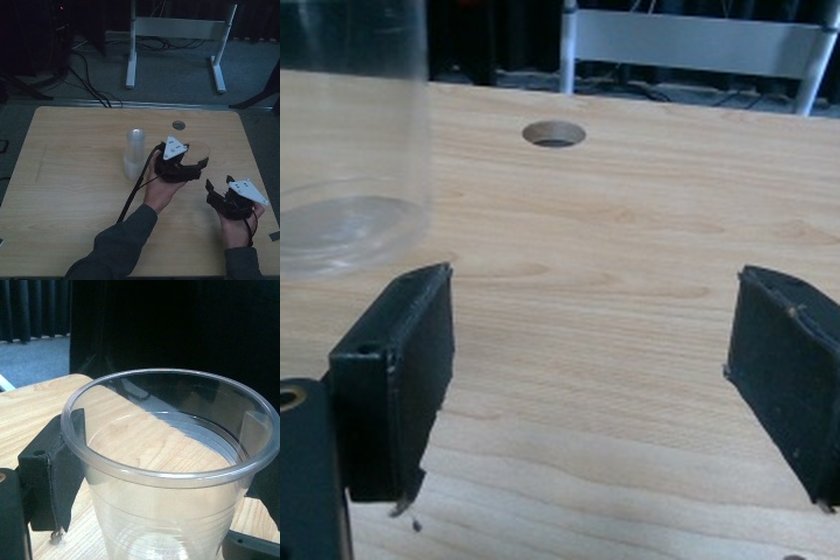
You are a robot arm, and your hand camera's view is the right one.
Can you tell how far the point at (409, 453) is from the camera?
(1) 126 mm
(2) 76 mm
(2) 76 mm
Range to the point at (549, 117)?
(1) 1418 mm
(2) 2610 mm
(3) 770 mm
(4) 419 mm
(4) 419 mm
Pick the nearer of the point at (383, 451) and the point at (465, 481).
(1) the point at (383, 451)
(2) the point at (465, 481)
(1) the point at (383, 451)
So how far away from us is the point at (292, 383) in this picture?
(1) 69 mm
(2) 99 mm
(1) 69 mm
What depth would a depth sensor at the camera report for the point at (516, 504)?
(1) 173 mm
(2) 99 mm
(1) 173 mm
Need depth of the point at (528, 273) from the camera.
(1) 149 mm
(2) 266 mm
(2) 266 mm
